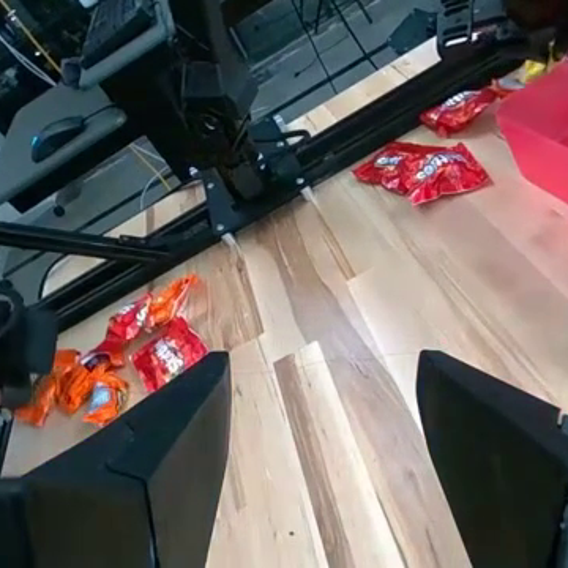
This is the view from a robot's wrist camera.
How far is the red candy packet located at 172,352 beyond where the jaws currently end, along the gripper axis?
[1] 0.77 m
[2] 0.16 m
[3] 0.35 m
3
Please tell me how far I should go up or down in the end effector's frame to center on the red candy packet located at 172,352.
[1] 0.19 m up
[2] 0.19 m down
2
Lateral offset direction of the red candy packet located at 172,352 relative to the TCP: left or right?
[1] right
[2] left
2
